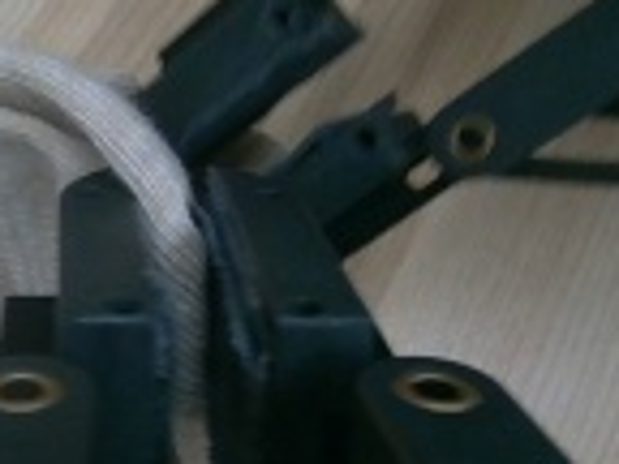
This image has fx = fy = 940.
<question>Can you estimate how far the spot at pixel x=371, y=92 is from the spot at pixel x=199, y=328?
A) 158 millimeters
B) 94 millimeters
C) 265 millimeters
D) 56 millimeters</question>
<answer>B</answer>
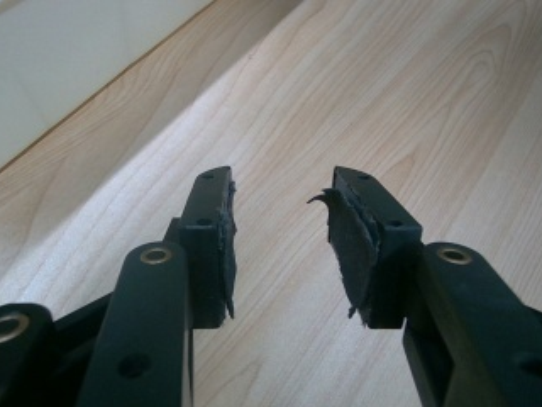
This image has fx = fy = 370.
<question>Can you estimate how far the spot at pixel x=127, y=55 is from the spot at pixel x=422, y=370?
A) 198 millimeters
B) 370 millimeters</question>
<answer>A</answer>
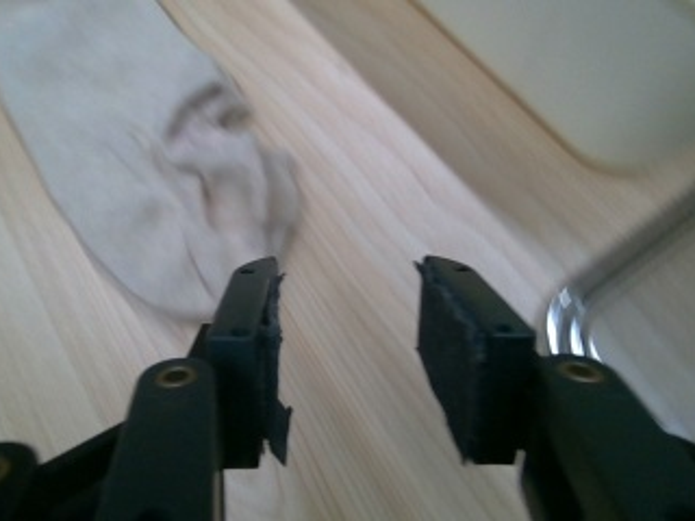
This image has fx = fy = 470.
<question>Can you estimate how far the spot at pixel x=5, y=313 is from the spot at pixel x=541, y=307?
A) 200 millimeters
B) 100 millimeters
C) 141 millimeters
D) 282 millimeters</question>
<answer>A</answer>
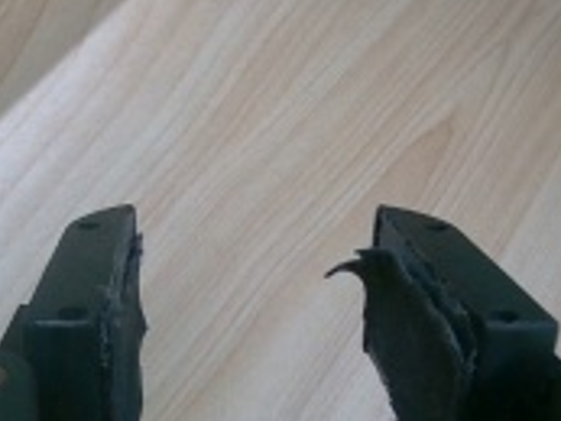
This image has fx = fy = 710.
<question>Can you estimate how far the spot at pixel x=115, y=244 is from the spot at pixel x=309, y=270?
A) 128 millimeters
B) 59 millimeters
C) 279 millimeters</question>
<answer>A</answer>
